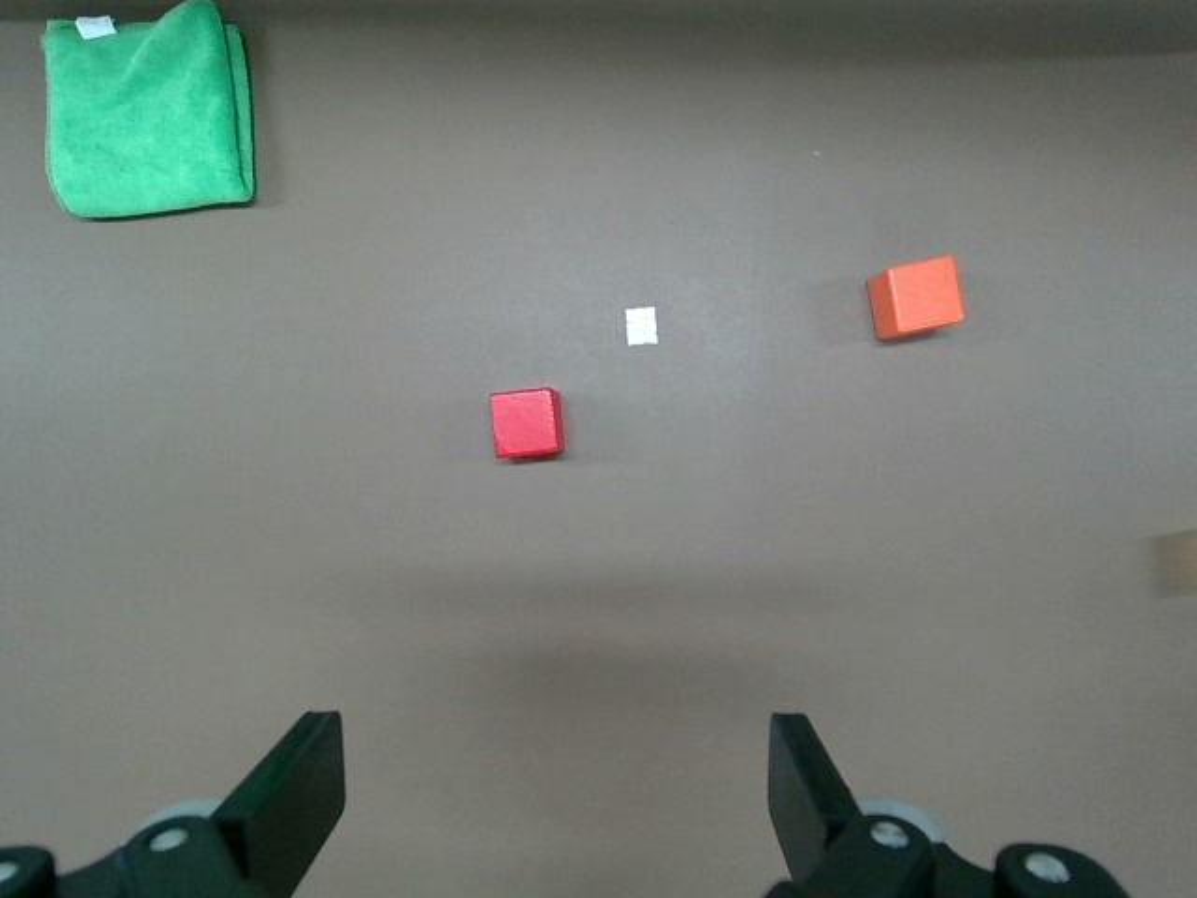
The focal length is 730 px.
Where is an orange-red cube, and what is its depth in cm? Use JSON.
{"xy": [915, 298], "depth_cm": 53.3}
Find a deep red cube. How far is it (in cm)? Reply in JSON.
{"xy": [526, 425], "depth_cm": 55.1}
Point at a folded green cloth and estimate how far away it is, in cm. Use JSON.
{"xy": [150, 111], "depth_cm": 58.1}
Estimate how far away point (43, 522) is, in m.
0.619
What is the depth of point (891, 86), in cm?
56.8
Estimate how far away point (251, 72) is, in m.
0.589
